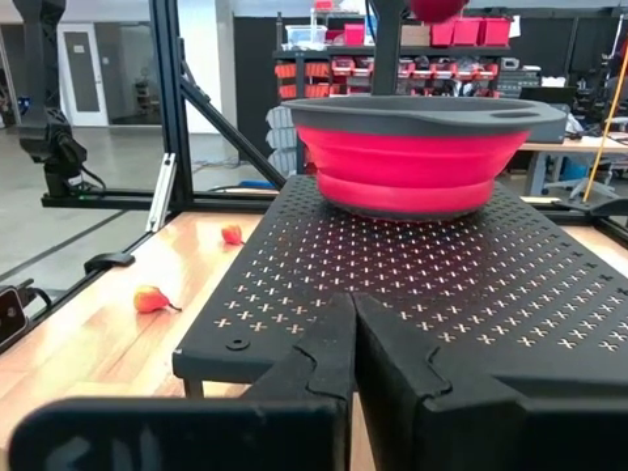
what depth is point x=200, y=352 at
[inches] 6.9 inches
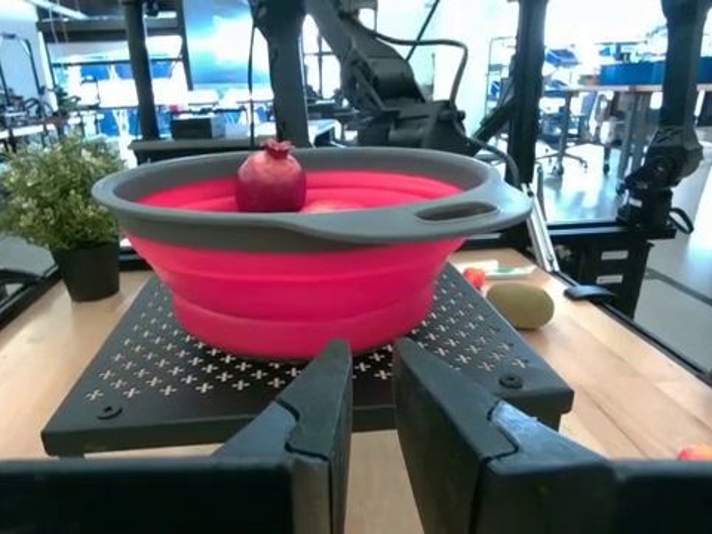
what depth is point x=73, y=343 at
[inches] 21.0 inches
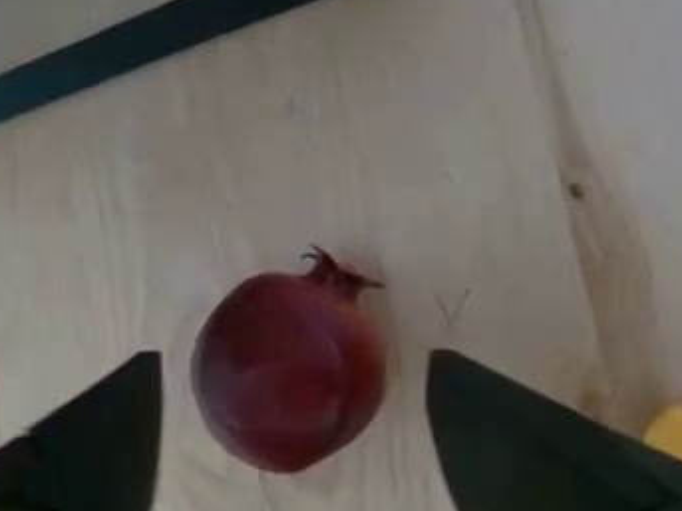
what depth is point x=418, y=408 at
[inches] 7.1 inches
